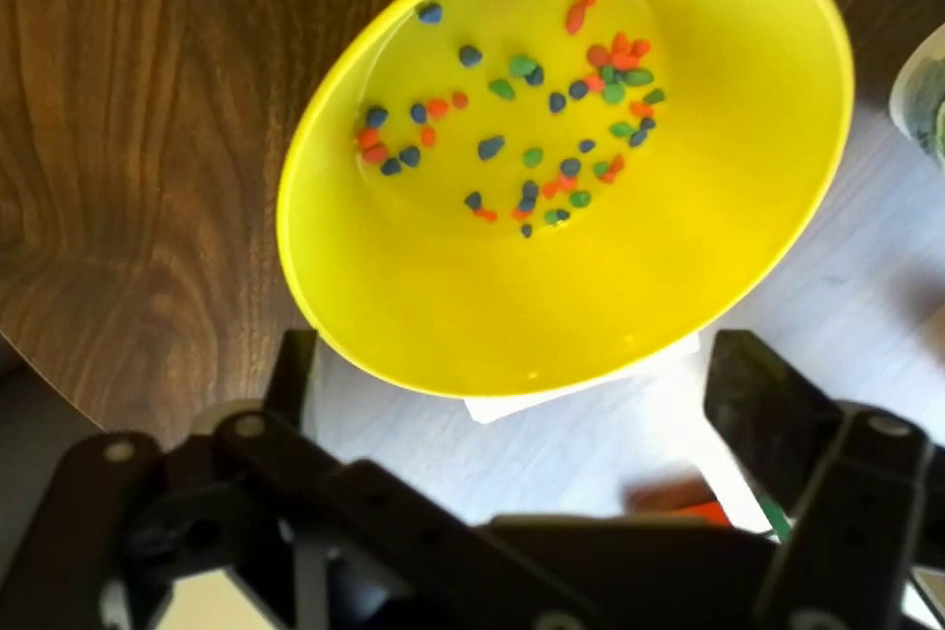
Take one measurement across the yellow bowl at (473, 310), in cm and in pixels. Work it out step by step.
Real size ≈ 16.7 cm
Edges: (290, 287), (837, 14)
Size in pixels = √((837 - 290)² + (287 - 14)²) = 611 px
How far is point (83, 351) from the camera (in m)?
0.319
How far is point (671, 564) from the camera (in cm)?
8.8
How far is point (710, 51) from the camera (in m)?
0.241
